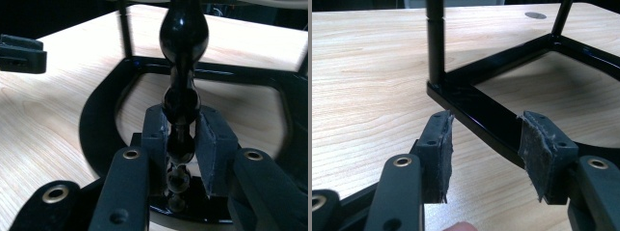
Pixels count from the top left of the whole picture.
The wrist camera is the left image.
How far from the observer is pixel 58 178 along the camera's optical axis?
18.9cm

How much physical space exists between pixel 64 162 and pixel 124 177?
162mm

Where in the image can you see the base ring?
(99, 119)

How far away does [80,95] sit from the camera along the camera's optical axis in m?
0.284

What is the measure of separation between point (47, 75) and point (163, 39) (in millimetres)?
304

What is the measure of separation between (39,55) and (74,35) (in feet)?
0.892

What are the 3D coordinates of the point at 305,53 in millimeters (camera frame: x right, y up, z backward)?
(191, 78, -253)

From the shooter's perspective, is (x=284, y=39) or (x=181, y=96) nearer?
(x=181, y=96)

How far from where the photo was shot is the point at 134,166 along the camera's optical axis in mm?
66

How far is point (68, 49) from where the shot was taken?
400mm

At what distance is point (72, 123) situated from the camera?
0.242m

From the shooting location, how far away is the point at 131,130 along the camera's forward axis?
229 mm

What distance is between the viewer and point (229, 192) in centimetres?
7.1

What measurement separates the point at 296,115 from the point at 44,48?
42.9cm

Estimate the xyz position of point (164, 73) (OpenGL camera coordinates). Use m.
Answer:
(0.016, 0.063, -0.315)

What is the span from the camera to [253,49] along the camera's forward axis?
36.6 centimetres

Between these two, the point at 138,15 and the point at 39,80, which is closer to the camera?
the point at 39,80

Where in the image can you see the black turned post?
(183, 39)

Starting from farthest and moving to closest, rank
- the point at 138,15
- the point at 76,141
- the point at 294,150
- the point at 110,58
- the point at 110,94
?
1. the point at 138,15
2. the point at 110,58
3. the point at 110,94
4. the point at 76,141
5. the point at 294,150
